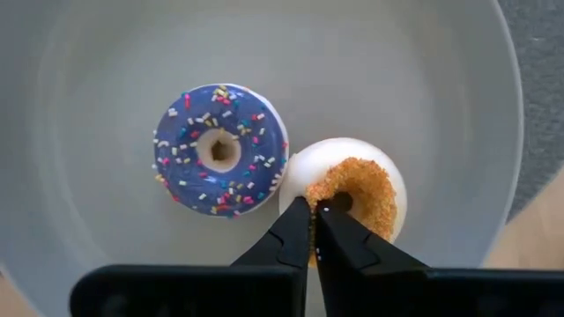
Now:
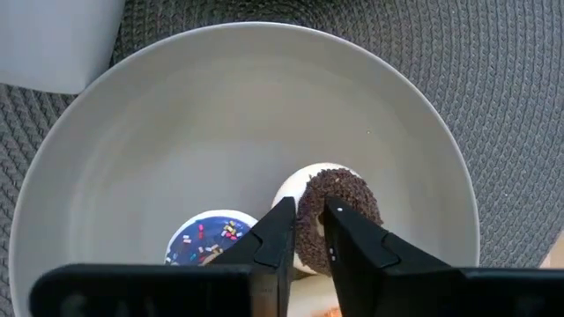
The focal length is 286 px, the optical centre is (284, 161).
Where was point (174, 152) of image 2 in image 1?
[150, 30]
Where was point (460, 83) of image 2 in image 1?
out of view
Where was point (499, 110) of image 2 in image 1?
out of view
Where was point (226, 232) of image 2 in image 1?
[217, 96]
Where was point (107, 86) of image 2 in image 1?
out of view
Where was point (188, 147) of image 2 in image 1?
[164, 22]
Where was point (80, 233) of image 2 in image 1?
[56, 137]
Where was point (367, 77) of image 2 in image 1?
out of view
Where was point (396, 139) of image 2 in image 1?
out of view
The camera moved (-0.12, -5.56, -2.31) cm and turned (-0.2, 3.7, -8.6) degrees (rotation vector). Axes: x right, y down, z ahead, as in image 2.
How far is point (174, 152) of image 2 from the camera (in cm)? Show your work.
Match in image 1: (150, 30)
Lens distortion: small
Without the rotation = (150, 30) rotated by (0.2, -3.7, 8.6) degrees = (149, 4)
Shift in y = 4 - 152 = -148 px
Pixels from centre = 4 - 161 = -157 px
Depth = (focal length · move down - pixels from centre · move ahead) / shift = (286 · (-5.56) - (-157) · (-2.31)) / (-148) = (-1590.16 - 362.67) / (-148) = -1952.83 / (-148) = 13.2 cm
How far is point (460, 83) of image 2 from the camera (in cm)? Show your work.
Match in image 1: out of view, so can't triangulate
Depth ≈ 14.6 cm
